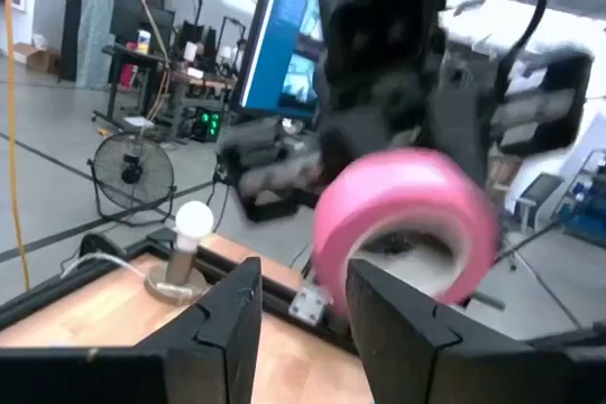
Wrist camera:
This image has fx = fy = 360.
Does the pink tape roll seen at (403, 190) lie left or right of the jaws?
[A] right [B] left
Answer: [A]
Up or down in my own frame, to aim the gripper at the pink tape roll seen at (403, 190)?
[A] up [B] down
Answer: [A]
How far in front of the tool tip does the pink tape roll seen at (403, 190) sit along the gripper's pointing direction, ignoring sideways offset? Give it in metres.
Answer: 0.013 m
